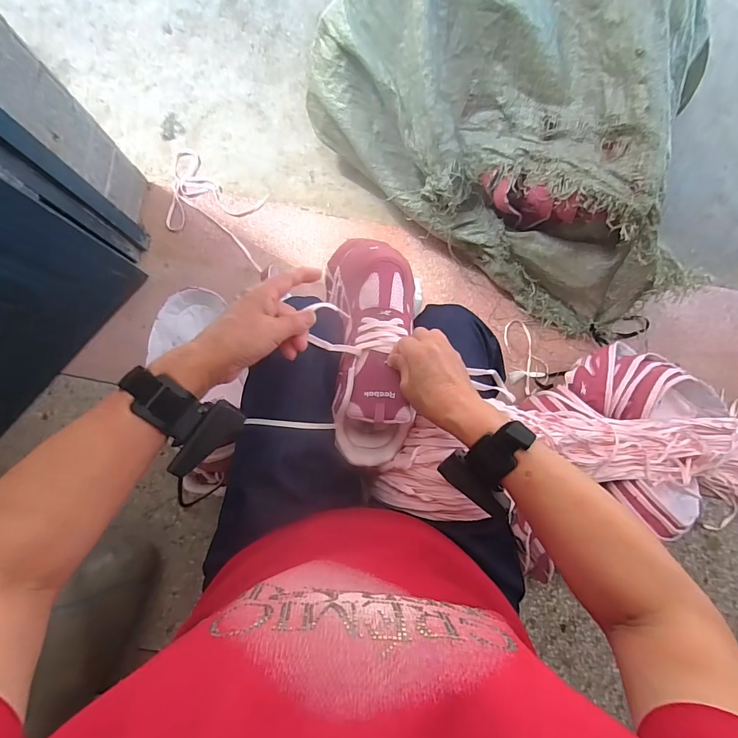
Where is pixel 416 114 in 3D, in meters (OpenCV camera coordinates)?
(0.097, -0.521, 0.831)

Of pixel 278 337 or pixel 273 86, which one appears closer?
pixel 278 337

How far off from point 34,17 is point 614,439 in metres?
1.90

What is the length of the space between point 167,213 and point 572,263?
93.0cm

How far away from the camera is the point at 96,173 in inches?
32.14

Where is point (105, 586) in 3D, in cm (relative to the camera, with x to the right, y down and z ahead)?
(-47.4, 39.2, 73.3)

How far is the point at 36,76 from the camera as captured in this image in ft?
2.21

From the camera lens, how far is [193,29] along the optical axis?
1.20m

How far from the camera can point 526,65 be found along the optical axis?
0.78 meters

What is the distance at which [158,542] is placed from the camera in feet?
2.90

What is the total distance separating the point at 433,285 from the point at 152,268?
662 mm

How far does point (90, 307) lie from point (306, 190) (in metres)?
0.57

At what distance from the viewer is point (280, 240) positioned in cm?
98.3

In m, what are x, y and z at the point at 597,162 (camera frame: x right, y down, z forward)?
(0.410, -0.371, 0.730)

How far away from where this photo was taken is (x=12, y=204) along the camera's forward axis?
61.5 centimetres

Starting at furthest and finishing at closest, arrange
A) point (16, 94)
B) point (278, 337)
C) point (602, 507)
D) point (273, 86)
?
point (273, 86) > point (16, 94) > point (278, 337) > point (602, 507)

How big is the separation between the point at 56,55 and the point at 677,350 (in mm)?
1870

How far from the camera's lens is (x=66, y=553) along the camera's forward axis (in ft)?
0.88

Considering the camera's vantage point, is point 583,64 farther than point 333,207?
No

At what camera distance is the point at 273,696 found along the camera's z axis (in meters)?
0.17

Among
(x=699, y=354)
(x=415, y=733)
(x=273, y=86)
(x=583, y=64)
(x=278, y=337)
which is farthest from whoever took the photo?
(x=273, y=86)

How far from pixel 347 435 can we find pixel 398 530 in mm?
143

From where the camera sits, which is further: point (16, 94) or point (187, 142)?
point (187, 142)
